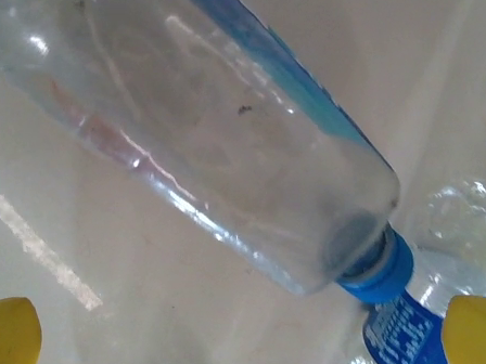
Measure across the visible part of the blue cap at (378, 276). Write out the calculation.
Physical size ≈ 2.7 cm
Edges: (357, 298), (408, 248)
Size in pixels = √((408 − 357)² + (298 − 248)²) = 71 px
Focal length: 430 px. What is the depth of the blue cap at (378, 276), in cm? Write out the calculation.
Distance from the camera = focal length × physical size / size in pixels = 430 × 2.7 / 71 = 16.4 cm
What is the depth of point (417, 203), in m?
0.203
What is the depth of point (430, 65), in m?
0.177
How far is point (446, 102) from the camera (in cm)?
18.6
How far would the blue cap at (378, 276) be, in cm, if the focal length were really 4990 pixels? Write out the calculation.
Distance from the camera = focal length × physical size / size in pixels = 4990 × 2.7 / 71 = 189.8 cm
